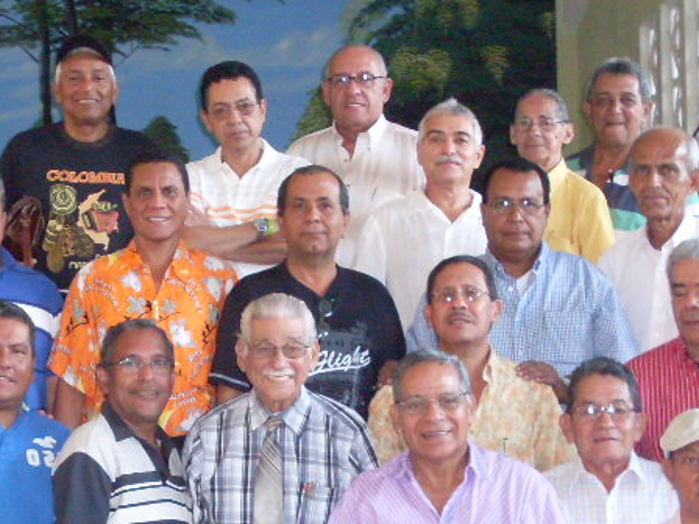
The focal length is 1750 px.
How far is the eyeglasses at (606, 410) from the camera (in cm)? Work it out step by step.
Edge pixels: (569, 411), (636, 412)
Actual size ≈ 15.7 cm
Size in pixels = √((636 - 569)² + (412 - 411)²) = 67 px
Depth = focal length × actual size / size in pixels = 1750 × 15.7 / 67 = 410.1 cm
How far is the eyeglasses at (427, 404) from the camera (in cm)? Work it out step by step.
Edge pixels: (395, 407), (470, 402)
Actual size ≈ 17.4 cm
Size in pixels = √((470 - 395)² + (407 - 402)²) = 75 px
Depth = focal length × actual size / size in pixels = 1750 × 17.4 / 75 = 406.0 cm
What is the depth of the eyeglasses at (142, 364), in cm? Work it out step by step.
Edge pixels: (101, 364), (174, 365)
Actual size ≈ 16.6 cm
Size in pixels = √((174 - 101)² + (365 - 364)²) = 73 px
Depth = focal length × actual size / size in pixels = 1750 × 16.6 / 73 = 397.9 cm
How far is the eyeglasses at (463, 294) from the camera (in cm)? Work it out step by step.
Edge pixels: (431, 295), (489, 295)
Actual size ≈ 14.6 cm
Size in pixels = 489 - 431 = 58 px
Depth = focal length × actual size / size in pixels = 1750 × 14.6 / 58 = 440.5 cm
